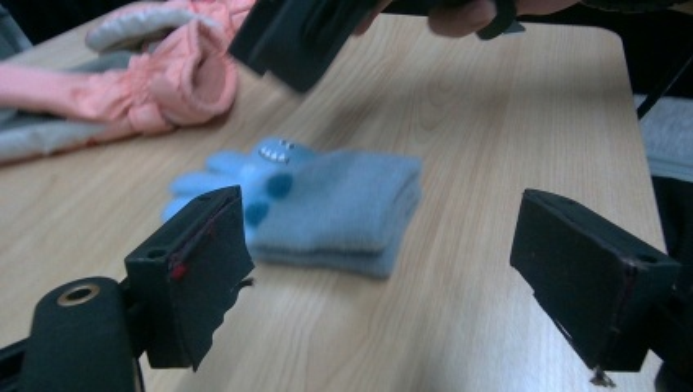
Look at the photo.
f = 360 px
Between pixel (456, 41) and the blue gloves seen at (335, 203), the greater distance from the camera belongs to pixel (456, 41).
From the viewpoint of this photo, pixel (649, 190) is 18.6 centimeters away.
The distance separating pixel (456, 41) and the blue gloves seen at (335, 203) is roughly 24.4 centimeters.
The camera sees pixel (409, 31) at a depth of 35.1 centimeters.
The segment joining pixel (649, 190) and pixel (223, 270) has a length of 21.5 centimeters.
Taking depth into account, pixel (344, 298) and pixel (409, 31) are 29.1 centimeters apart.
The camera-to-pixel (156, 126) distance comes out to 24.8 centimeters.
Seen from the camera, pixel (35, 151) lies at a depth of 24.6 centimeters.
